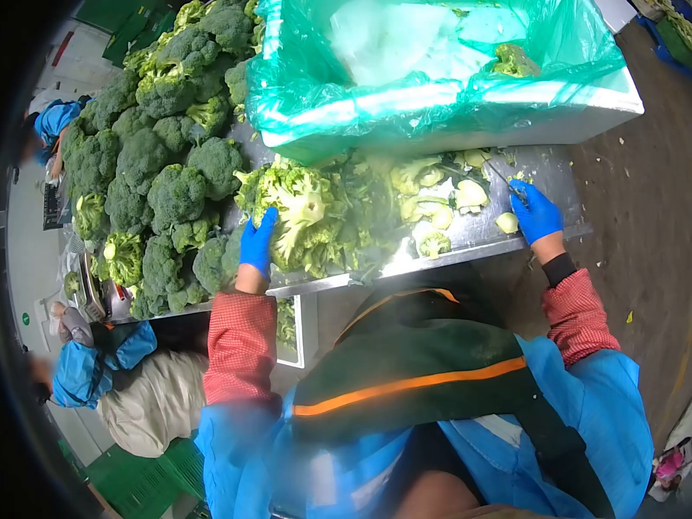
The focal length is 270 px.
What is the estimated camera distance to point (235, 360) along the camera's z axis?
0.33 metres

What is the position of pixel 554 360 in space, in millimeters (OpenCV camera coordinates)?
(210, 108, 197)

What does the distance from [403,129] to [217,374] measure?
0.39m

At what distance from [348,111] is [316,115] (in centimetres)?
3.8

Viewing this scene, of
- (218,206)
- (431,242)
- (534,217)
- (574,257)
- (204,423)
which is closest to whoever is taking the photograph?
(204,423)

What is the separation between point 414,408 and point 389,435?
33 millimetres

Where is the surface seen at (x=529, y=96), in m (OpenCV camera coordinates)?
(0.191, -0.182, 0.197)

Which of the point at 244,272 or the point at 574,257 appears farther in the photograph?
the point at 574,257

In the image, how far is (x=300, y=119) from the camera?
0.894ft

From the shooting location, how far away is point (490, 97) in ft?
0.72

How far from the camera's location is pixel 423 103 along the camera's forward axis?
0.24 m

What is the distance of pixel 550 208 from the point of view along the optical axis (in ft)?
1.07

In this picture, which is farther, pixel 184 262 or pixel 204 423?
pixel 184 262

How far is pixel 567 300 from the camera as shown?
0.931 feet

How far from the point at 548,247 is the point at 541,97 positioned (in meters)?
0.24

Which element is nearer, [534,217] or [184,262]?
[534,217]

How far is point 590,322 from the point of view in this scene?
0.817 ft

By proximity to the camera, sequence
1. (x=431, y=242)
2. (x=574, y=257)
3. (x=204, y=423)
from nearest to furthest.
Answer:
(x=204, y=423) → (x=431, y=242) → (x=574, y=257)

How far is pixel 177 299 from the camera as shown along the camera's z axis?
0.56 metres

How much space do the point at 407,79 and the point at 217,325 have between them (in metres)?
0.40

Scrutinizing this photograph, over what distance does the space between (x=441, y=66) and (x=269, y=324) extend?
1.779 ft

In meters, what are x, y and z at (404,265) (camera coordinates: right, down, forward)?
(0.107, 0.010, 0.482)

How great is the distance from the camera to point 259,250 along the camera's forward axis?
1.221ft
